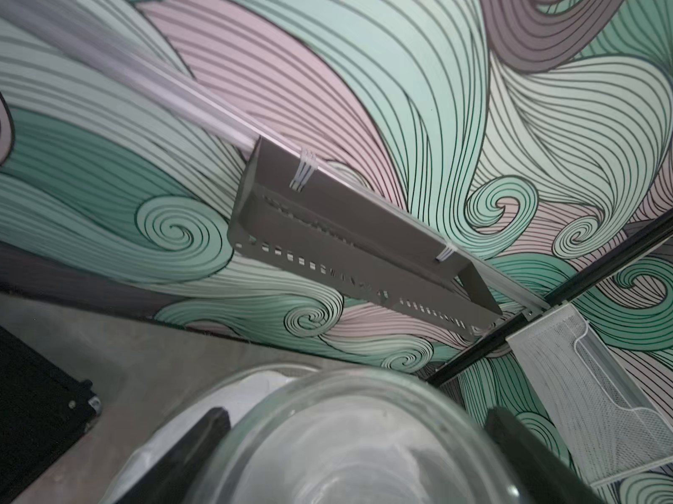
Query: how far behind the spot at (184, 414), depth-wise, is the spot at (276, 284)?
Result: 32.9 centimetres
Query: Please report the distance between the lens and the spot at (507, 27).
Result: 31.8 centimetres
Query: I'd like the distance from the camera to the spot at (118, 266).
Result: 47.2 centimetres
Query: Is the spot at (107, 108) farther from the camera than the spot at (294, 254)? (yes/no)
Result: Yes
Query: I'm wondering how far the spot at (507, 27) is from the spot at (276, 284).
Result: 48.6 centimetres
Query: Judging from the image, how far is the spot at (294, 254) from the spot at (107, 108)?
Result: 26.8 centimetres
Query: depth of the spot at (209, 343)
Result: 55.6 centimetres
